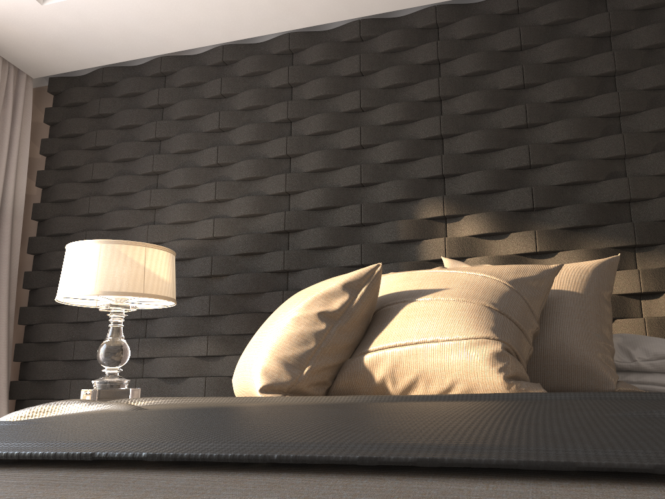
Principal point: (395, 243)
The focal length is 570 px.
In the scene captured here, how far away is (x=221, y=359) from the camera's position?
9.18 ft

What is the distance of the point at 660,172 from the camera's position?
7.91 feet

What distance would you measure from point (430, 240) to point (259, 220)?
0.91 meters

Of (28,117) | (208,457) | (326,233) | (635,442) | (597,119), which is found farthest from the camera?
(28,117)

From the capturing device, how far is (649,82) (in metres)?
2.50

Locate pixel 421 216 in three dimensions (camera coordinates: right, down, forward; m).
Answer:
(0.12, -0.13, 2.67)

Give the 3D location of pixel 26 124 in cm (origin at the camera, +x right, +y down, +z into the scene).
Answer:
(-221, -72, 343)

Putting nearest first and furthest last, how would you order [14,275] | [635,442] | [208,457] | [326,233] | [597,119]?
1. [635,442]
2. [208,457]
3. [597,119]
4. [326,233]
5. [14,275]

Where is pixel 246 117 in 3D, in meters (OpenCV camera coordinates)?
(-0.80, -0.67, 3.06)

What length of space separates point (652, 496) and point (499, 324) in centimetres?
99

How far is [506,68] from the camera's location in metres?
2.72

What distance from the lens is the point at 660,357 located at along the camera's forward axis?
1.86 meters

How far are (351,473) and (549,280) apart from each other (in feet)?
3.99

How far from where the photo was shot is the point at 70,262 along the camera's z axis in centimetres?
228

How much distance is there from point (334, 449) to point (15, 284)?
3.33 meters

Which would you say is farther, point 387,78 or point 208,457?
point 387,78

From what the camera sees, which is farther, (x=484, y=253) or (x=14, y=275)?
(x=14, y=275)

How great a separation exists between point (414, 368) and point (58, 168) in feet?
9.33

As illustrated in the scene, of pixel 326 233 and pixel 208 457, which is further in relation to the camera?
pixel 326 233

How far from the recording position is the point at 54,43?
3.14 m

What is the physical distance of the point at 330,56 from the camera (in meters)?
2.96

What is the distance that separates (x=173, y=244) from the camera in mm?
2977

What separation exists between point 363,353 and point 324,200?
1393mm
